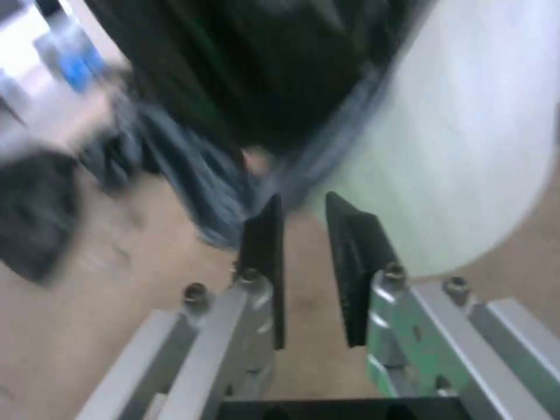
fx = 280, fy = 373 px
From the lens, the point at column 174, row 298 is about 58.1 cm away.
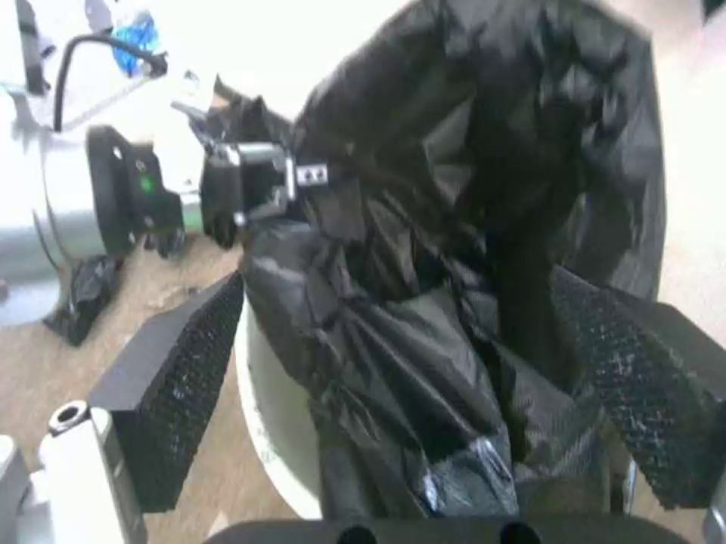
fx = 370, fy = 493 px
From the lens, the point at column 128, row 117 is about 157.4 cm away.
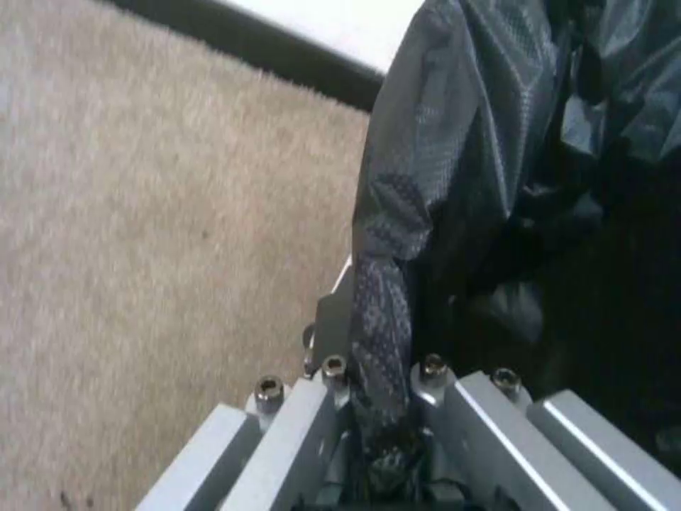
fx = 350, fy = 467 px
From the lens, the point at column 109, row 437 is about 29.2 cm away.
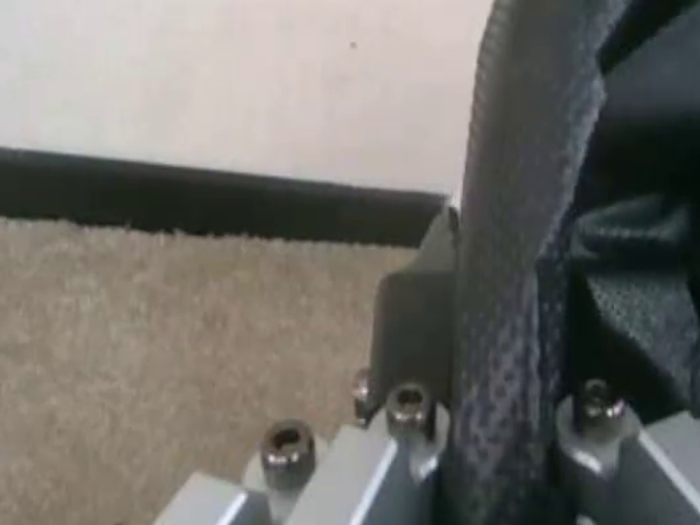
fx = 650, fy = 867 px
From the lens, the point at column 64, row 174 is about 55.5 cm away.
